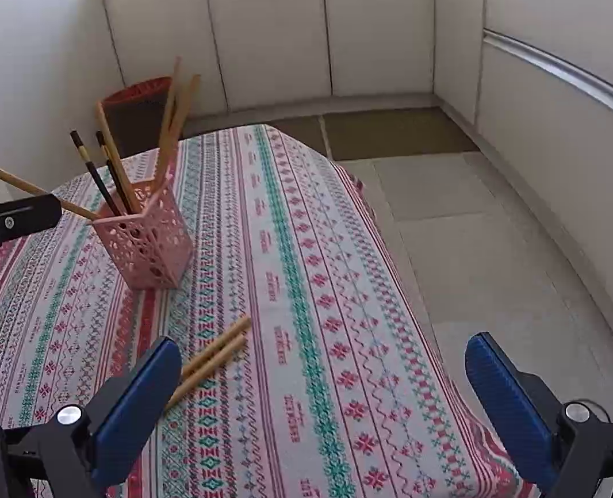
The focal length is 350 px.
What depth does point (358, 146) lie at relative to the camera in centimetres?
112.1

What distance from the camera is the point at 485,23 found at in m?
0.721

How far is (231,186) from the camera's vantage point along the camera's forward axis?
0.513 meters

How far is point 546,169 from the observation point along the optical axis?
25.09 inches

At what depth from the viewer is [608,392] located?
16.13 inches

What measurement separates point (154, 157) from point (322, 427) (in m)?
0.564

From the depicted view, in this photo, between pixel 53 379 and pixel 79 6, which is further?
pixel 79 6

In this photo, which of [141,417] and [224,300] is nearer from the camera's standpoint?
[141,417]

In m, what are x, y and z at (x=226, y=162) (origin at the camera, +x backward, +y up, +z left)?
(-0.567, 0.143, 0.134)

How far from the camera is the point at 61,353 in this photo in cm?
31.2

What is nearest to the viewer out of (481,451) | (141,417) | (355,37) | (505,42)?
(141,417)

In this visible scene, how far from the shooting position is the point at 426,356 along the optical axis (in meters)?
0.277

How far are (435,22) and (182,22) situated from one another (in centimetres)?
92.2

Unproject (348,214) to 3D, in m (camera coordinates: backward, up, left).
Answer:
(-0.428, 0.042, -0.051)

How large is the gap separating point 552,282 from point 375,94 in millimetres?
969

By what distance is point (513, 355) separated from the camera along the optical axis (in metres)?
0.519

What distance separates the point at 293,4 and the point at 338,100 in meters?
0.419

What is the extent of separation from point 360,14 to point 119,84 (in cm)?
93.2

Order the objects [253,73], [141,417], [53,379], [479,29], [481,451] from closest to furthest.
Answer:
[141,417], [481,451], [53,379], [479,29], [253,73]

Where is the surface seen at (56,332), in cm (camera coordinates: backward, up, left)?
(-33.4, -10.0, 29.7)

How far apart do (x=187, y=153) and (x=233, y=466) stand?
0.525 metres

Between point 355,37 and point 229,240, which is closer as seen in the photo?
point 229,240

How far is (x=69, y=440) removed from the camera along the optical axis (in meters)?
0.056
